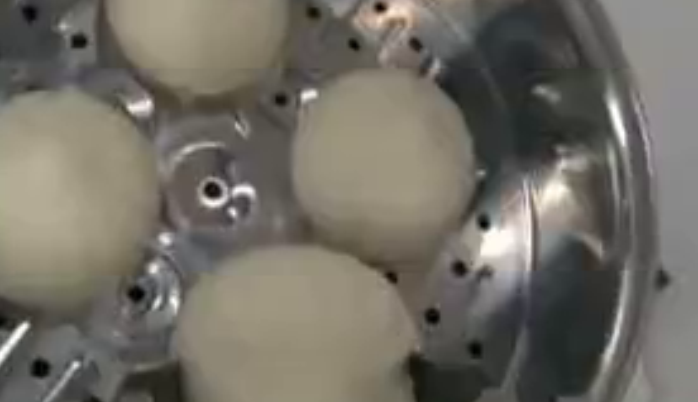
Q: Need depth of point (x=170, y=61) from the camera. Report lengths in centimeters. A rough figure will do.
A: Around 30 cm
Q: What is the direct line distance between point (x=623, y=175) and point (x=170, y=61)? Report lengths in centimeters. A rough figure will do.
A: Around 17 cm
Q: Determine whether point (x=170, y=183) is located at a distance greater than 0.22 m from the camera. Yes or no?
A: Yes
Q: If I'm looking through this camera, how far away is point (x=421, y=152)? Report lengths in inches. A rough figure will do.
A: Around 12 in
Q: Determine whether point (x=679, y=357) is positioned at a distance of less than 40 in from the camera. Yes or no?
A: Yes
